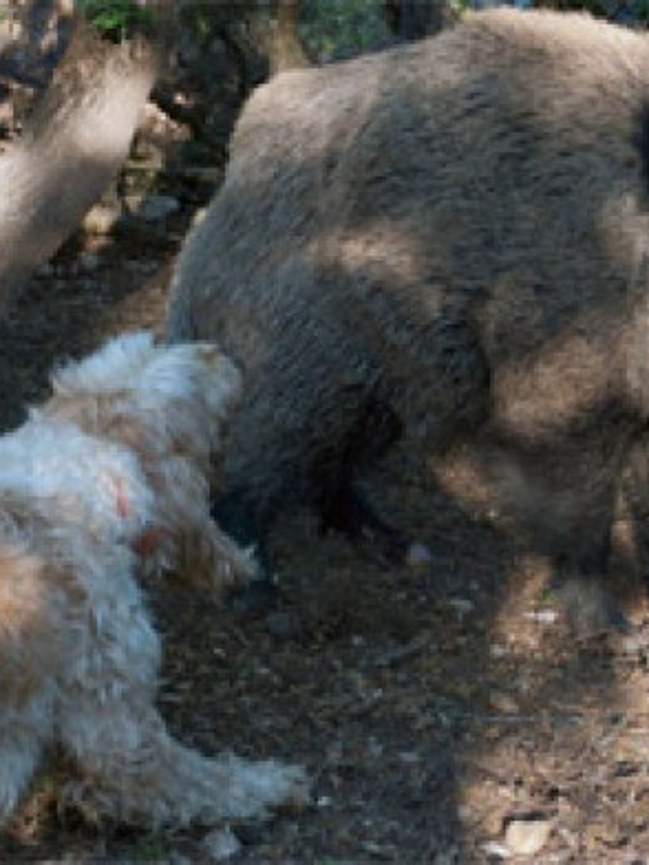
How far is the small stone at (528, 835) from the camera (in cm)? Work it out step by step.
Opposite edges: (503, 836), (552, 836)
True size: about 13.4 cm
Apparent size = 552 - 503 = 49 px
Focal length: about 1500 px
Depth = focal length * true size / apparent size = 1500 * 13.4 / 49 = 410.2 cm
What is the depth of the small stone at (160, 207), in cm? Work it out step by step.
Opposite edges: (136, 207), (180, 207)
True size: about 25.9 cm
Apparent size = 180 - 136 = 44 px
Depth = focal length * true size / apparent size = 1500 * 25.9 / 44 = 883.0 cm
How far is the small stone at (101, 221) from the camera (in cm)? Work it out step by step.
Opposite edges: (82, 220), (119, 220)
True size: about 21.6 cm
Apparent size = 119 - 82 = 37 px
Depth = focal length * true size / apparent size = 1500 * 21.6 / 37 = 875.7 cm
